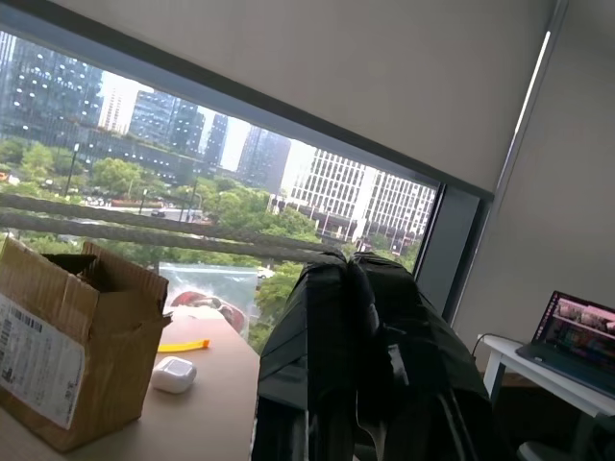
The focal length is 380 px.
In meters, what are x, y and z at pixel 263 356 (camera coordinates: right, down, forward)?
(-0.007, 0.021, 0.062)

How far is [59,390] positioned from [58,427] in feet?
0.106

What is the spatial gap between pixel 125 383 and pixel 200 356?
0.214 metres

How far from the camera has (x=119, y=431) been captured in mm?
338

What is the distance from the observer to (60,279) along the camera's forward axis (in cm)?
29.1

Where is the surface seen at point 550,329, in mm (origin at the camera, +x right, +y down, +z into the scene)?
(660, 264, 1004)

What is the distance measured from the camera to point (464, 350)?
0.209 feet

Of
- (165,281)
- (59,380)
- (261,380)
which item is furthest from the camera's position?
(165,281)

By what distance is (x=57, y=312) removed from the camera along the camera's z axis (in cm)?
28.7

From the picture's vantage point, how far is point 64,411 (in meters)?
0.291

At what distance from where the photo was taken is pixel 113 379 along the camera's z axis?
12.56 inches

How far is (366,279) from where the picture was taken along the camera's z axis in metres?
0.072

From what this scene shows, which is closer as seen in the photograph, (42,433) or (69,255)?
(42,433)

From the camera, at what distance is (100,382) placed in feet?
1.011

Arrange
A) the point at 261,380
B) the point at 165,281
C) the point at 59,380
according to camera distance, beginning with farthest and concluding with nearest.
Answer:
1. the point at 165,281
2. the point at 59,380
3. the point at 261,380

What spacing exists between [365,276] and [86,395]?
1.045 ft

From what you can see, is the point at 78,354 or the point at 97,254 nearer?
the point at 78,354

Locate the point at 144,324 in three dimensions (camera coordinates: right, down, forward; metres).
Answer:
(-0.146, 0.086, 0.347)

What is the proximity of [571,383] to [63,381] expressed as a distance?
3.352ft

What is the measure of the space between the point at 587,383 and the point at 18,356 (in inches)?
44.47

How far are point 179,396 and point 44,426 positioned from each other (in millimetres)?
153

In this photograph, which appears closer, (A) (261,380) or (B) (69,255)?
(A) (261,380)

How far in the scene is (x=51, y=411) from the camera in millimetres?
285
